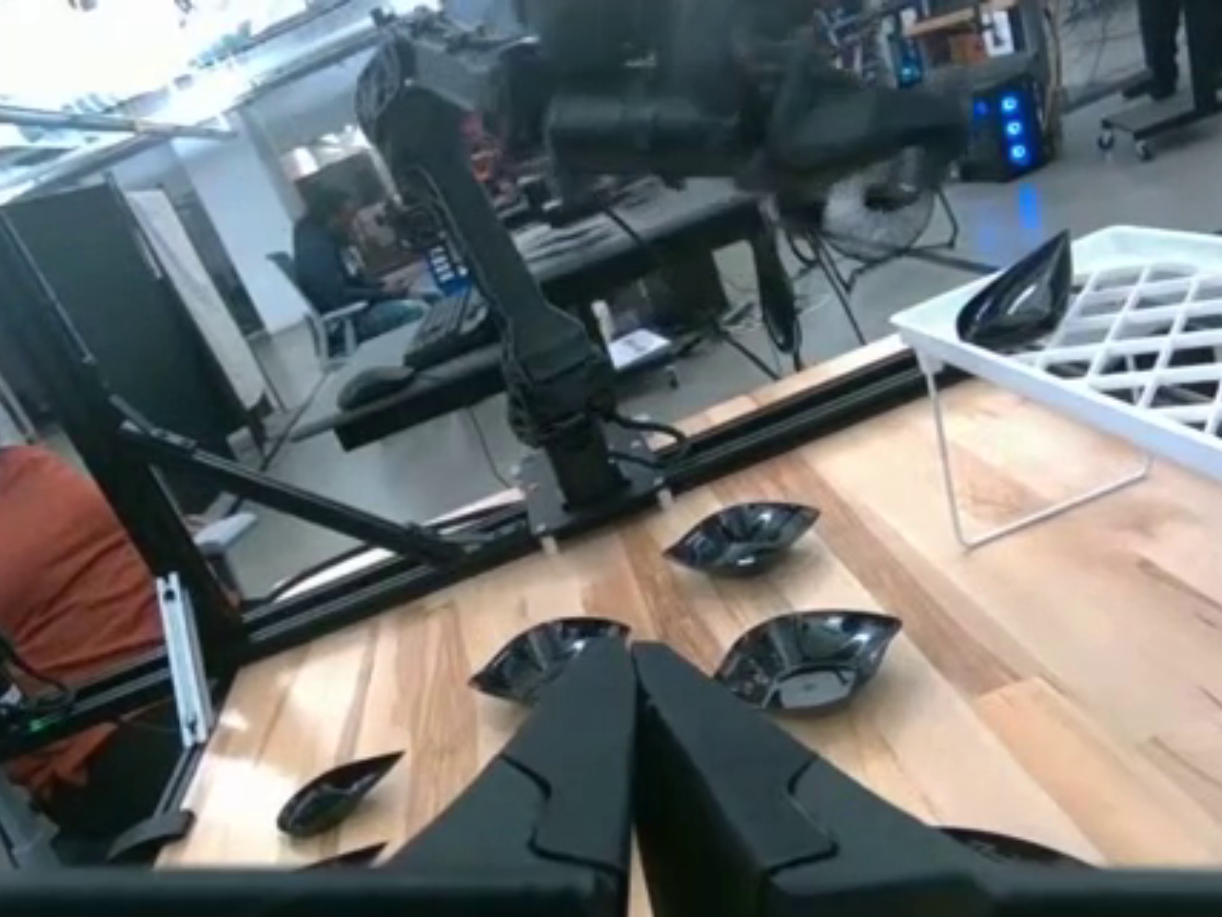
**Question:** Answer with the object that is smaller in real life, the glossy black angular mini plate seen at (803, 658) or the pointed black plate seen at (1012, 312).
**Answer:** The pointed black plate.

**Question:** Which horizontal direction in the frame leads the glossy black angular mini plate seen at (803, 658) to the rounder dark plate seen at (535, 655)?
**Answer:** Left.

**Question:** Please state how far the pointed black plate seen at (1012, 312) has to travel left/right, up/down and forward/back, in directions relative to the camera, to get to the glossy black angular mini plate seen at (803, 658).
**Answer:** Left: 3.2 inches, down: 7.0 inches, forward: 2.8 inches.

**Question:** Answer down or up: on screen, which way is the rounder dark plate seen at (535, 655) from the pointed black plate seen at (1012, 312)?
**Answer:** Down.

